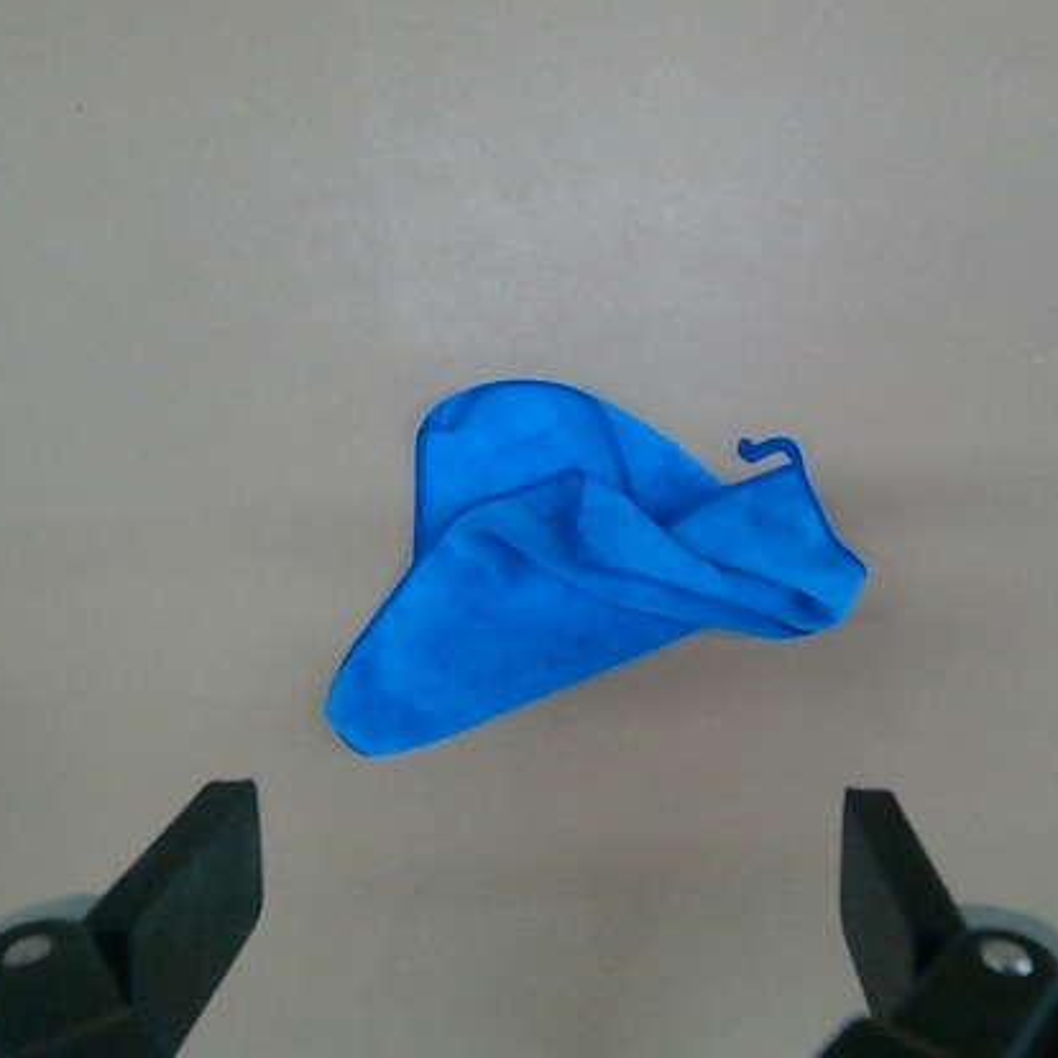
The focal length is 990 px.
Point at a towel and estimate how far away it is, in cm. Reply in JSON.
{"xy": [576, 540], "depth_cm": 55.7}
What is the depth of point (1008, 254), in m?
0.55
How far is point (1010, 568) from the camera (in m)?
0.57
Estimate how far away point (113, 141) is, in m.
0.54
